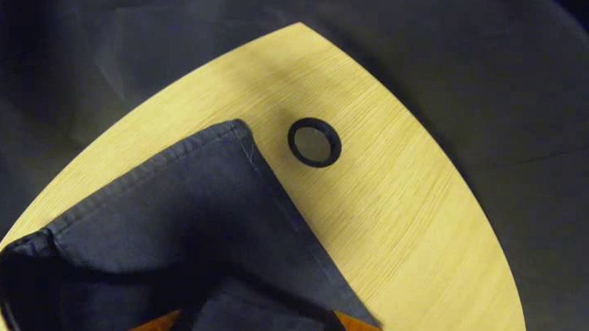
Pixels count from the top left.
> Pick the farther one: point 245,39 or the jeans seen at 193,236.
Point 245,39 is deeper.
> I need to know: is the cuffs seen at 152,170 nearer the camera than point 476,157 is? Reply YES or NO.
YES
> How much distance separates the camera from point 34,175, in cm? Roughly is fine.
About 48 cm from the camera.
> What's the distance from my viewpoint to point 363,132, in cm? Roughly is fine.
Estimated at 33 cm.
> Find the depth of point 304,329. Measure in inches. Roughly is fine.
About 8 in from the camera.
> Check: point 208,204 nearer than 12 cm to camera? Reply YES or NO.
NO
